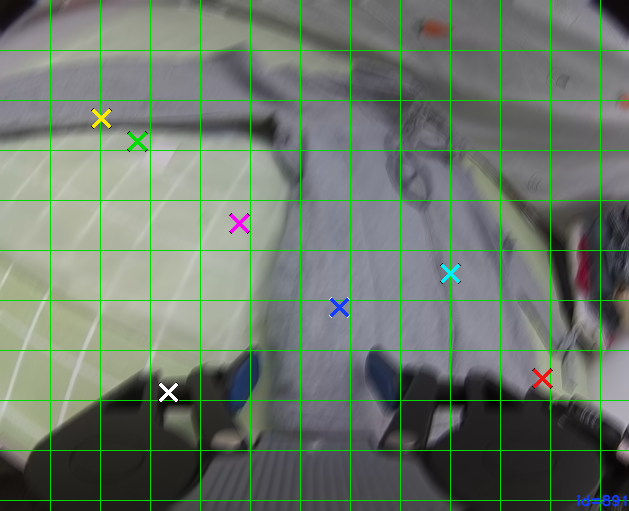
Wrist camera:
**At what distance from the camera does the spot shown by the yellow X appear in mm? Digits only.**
166

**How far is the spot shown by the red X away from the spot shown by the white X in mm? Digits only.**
493

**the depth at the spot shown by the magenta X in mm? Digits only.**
194

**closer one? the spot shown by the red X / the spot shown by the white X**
spot shown by the white X

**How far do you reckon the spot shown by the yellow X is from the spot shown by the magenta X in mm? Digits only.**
161

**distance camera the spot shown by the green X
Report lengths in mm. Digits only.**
178

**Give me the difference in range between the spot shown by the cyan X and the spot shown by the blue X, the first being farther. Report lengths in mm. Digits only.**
108

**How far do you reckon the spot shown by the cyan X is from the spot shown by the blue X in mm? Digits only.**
162

